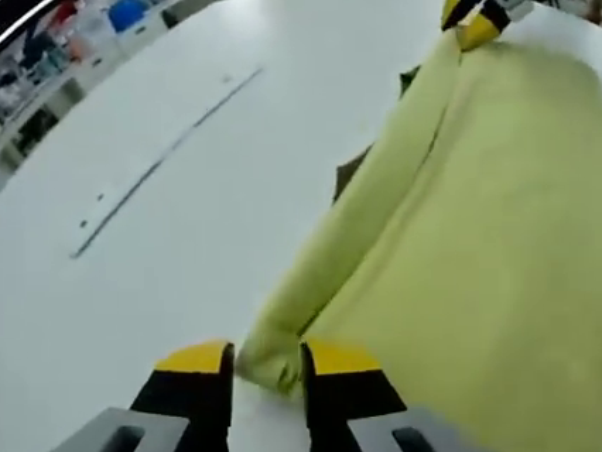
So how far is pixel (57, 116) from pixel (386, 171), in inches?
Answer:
~181.6 in
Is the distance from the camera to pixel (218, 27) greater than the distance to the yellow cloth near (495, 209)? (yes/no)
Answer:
Yes
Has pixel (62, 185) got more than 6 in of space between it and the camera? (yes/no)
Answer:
Yes
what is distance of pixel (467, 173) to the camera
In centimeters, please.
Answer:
~16.0 cm
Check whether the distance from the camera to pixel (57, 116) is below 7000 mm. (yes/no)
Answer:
Yes
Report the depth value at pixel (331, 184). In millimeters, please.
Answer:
~192 mm
